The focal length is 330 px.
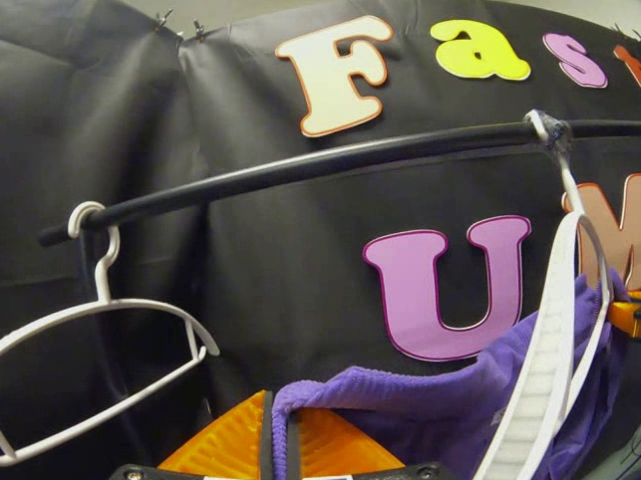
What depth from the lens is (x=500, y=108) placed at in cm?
53.9

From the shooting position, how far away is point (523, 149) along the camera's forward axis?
52.1cm

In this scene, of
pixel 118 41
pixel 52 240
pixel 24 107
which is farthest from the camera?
pixel 118 41

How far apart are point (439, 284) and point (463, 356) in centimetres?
16.7

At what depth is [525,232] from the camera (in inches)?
20.32

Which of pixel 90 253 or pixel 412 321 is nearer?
pixel 90 253

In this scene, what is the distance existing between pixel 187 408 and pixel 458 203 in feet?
2.199

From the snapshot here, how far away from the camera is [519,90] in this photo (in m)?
0.528

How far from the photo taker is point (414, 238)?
1.851 ft

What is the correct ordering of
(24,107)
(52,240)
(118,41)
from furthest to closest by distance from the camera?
(118,41) > (24,107) > (52,240)

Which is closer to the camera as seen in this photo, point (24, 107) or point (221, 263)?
point (24, 107)

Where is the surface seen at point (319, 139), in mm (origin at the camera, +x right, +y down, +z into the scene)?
(2, -228, 613)

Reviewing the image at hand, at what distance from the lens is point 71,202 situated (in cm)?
31.9

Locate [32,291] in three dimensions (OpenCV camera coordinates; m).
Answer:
(-0.309, 0.064, 0.236)

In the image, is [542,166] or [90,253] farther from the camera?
[542,166]

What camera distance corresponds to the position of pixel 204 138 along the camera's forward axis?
66.3 centimetres

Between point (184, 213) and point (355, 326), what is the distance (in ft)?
1.330

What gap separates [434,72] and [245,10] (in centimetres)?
61.4

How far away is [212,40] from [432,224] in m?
0.802

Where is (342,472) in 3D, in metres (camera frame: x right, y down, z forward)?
(0.010, 0.077, 0.070)

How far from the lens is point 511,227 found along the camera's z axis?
52.3 centimetres

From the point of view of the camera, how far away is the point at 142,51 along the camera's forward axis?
1.666 ft

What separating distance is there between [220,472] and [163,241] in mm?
508
